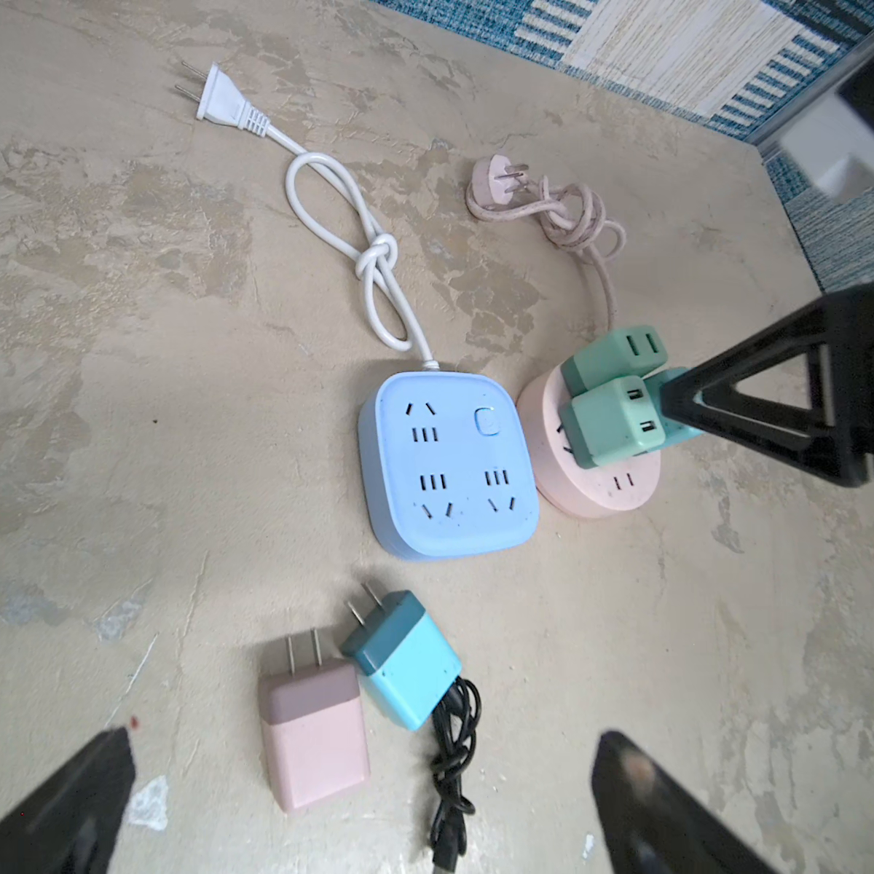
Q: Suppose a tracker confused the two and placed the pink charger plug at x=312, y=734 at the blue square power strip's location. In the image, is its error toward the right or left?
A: right
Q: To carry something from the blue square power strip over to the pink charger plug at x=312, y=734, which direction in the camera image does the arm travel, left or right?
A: left
